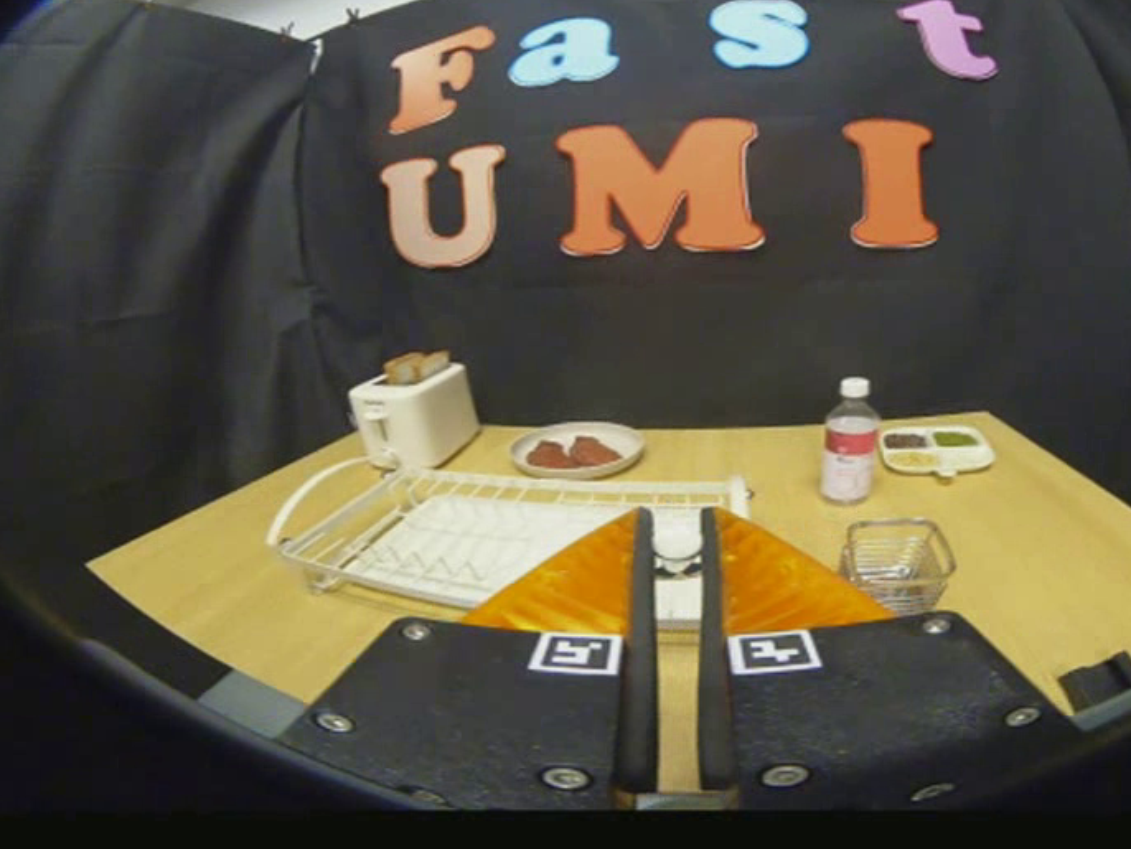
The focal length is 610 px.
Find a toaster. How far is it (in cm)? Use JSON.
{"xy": [416, 419], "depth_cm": 68.4}
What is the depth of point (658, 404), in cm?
83.4
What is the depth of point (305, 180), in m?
0.89
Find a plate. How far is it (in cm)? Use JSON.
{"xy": [605, 432], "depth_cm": 81.5}
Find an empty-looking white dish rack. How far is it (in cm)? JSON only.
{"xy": [437, 534], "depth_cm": 54.5}
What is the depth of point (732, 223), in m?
0.75
